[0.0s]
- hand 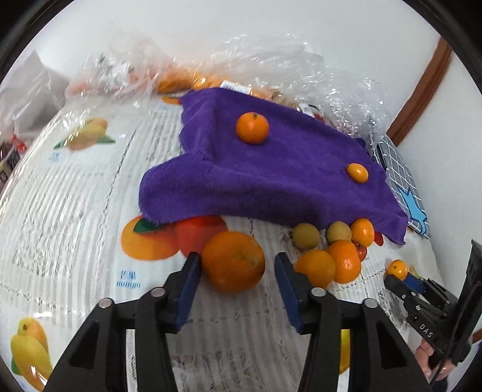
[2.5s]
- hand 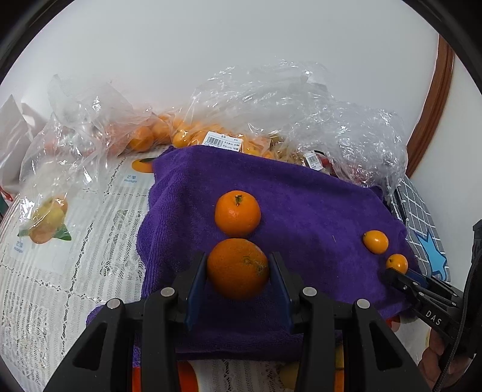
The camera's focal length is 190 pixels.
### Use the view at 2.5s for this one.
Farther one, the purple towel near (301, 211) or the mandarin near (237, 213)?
purple towel

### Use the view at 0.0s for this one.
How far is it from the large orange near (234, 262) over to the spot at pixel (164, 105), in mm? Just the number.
254

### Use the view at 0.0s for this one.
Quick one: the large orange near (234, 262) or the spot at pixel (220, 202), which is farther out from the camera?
spot at pixel (220, 202)

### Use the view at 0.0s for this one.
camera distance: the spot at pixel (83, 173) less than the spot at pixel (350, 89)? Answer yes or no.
yes

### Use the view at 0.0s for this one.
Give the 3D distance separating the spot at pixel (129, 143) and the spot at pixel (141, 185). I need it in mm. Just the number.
85

